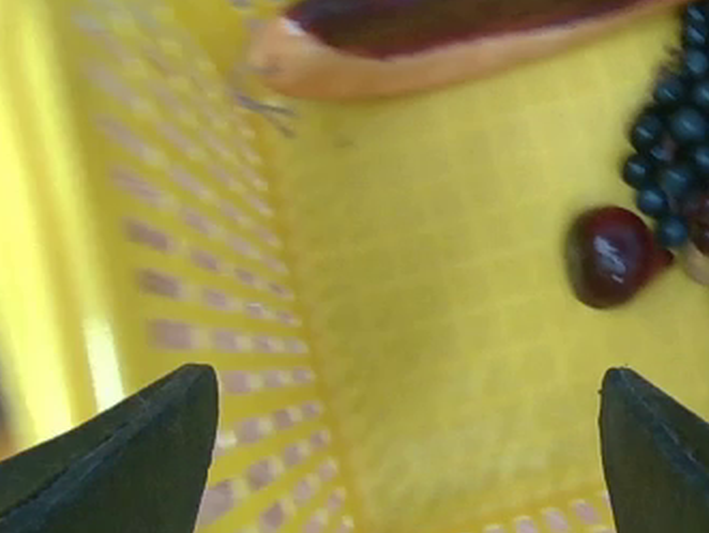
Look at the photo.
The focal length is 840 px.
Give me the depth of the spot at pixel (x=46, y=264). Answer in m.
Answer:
0.202
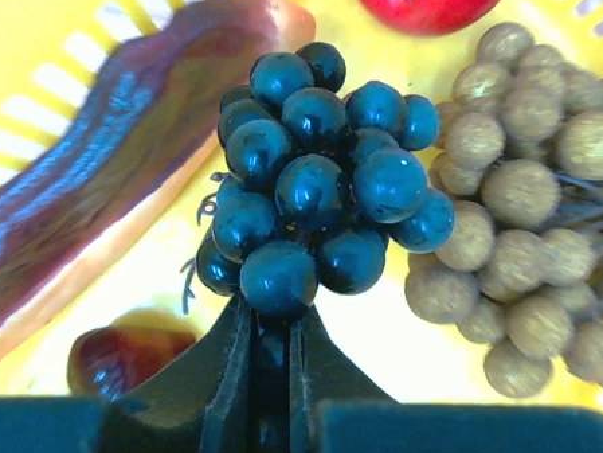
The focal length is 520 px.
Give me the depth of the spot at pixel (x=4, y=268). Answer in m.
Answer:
0.208
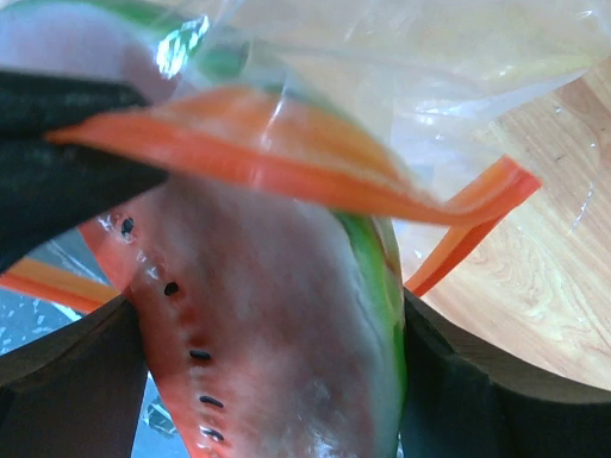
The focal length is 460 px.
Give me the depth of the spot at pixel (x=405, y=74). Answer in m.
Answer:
0.262
